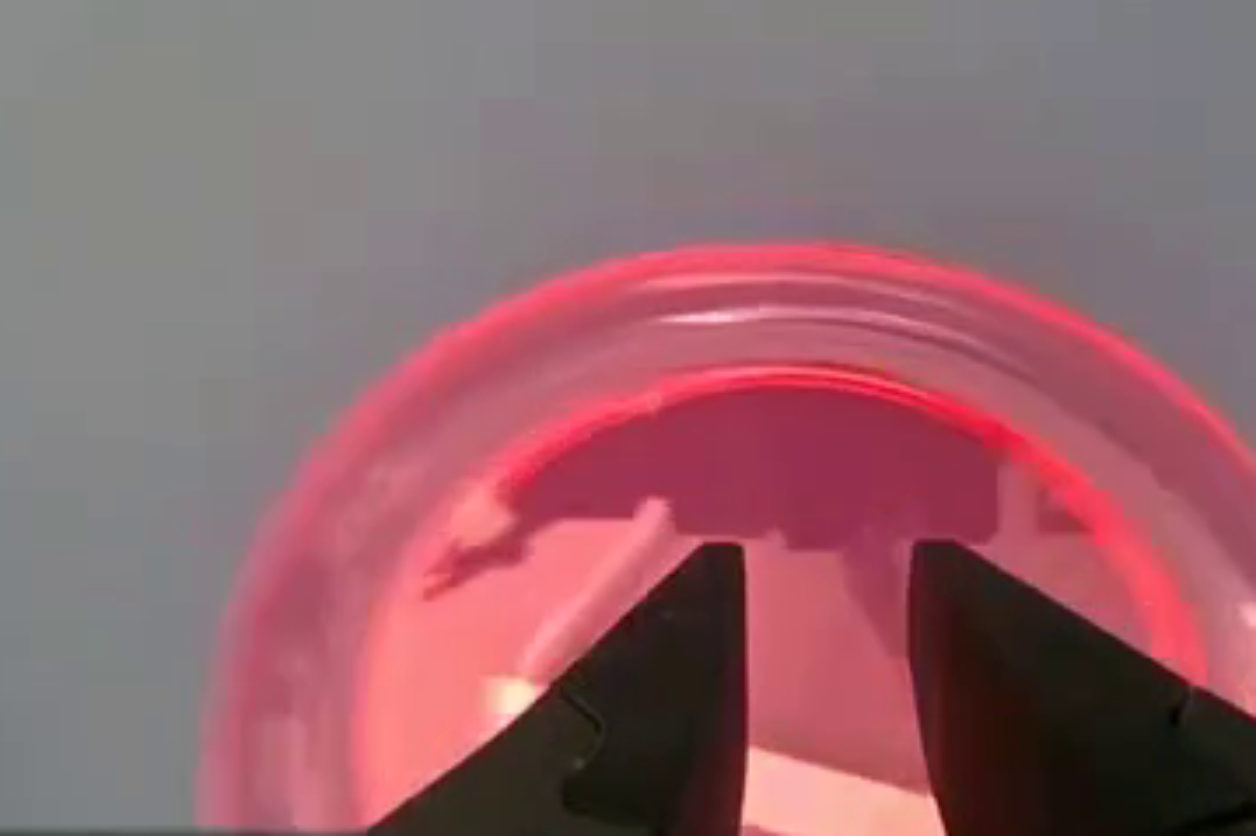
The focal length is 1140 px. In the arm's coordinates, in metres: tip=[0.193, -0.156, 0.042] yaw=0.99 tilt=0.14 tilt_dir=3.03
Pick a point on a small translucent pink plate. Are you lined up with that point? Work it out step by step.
Small translucent pink plate: at (792, 463)
Spot straight below the gripper: (809, 455)
Error right in the image ≈ -0.003 m
Error up in the image ≈ -0.002 m
Image right, in the arm's axes = (cos(yaw), sin(yaw)) = (cos(0.99), sin(0.99)) = (0.549, 0.836)
Image up, in the arm's axes = (-sin(yaw), cos(yaw)) = (-0.836, 0.549)
Move = error right × image right + error up × image up = -0.003 × (0.549, 0.836) + (-0.002) × (-0.836, 0.549) = (0.000, -0.004) m
New position = tip + move = (0.193, -0.156) + (0.000, -0.004) = (0.193, -0.160) m
Distance to move = √(0.000² + (-0.004)²) = 0.004 m
Lined up (within 0.02 m)? 0.004 < 0.02, so yes
